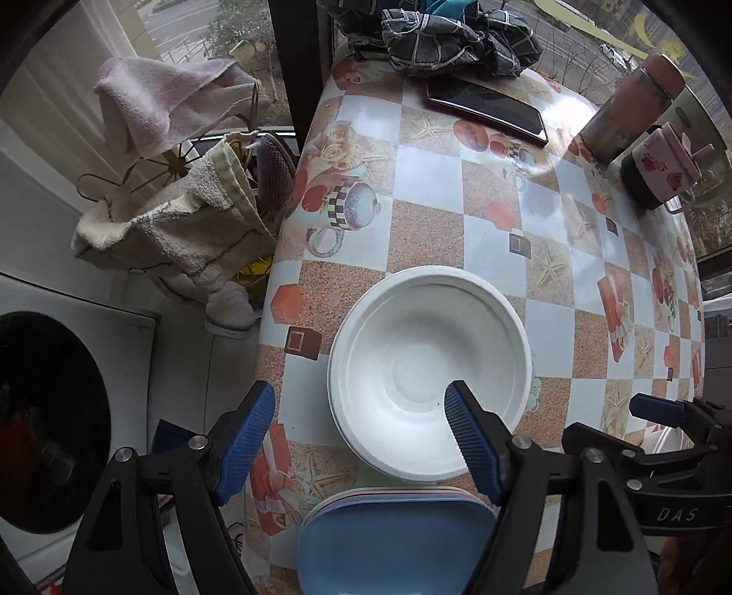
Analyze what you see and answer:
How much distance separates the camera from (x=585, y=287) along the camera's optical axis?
213 millimetres

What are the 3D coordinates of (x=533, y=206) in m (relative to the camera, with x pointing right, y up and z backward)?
(0.172, 0.104, -0.225)

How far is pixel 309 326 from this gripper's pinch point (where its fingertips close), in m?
0.076

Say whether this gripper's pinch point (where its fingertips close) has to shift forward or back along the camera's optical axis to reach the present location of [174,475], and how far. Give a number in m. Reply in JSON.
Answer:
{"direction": "back", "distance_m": 0.076}

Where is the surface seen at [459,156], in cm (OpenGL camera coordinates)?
(9.6, 15.0, -22.9)

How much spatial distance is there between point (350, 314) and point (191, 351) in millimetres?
738

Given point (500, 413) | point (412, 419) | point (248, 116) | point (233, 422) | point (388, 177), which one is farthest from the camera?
point (248, 116)

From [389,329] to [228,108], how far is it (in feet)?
1.209

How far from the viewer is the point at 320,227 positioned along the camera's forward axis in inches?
8.09

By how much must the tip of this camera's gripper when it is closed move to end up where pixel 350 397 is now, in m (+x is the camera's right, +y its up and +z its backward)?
(-0.005, -0.014, -0.024)

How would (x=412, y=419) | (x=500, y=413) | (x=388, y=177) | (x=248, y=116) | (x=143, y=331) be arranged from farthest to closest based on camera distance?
(x=143, y=331) → (x=248, y=116) → (x=388, y=177) → (x=412, y=419) → (x=500, y=413)

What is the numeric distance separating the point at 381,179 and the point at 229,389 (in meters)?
0.683

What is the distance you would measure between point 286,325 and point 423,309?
9.6cm

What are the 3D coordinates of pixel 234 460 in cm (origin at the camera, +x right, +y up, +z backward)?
(-3.8, -4.5, -7.1)

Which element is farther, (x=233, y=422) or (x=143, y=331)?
(x=143, y=331)

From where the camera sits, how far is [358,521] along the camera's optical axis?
15.3 cm

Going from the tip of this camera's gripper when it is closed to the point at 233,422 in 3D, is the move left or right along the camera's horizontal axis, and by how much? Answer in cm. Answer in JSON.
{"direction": "left", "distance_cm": 4.2}

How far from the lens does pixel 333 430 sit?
0.183 metres

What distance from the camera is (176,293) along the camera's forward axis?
1.620ft

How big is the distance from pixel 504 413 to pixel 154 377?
35.78 inches

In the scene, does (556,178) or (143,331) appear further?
(143,331)

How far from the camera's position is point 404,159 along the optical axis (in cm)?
22.3

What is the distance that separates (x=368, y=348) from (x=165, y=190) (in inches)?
14.14

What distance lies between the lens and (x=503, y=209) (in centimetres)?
22.2

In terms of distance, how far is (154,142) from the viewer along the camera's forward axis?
20.9 cm

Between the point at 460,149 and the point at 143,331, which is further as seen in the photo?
the point at 143,331

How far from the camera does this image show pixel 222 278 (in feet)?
1.163
